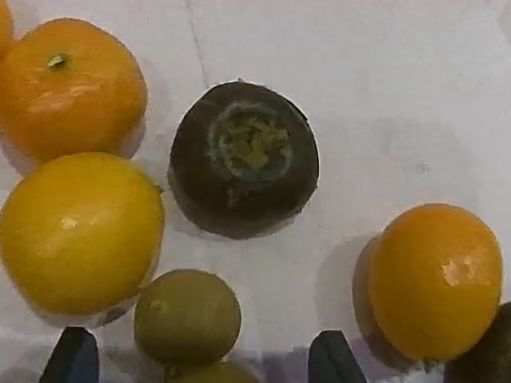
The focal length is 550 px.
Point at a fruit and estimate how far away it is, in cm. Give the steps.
Position in the image: (81, 225)
Edge pixels: (80, 154), (80, 315)
Size in pixels = 315 - 154 = 161 px
Actual size ≈ 3.5 cm
Depth = focal length · actual size / size in pixels = 550 · 3.5 / 161 = 12.0 cm
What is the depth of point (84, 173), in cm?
11.5
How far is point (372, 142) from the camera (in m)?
0.161
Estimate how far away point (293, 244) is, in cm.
14.6
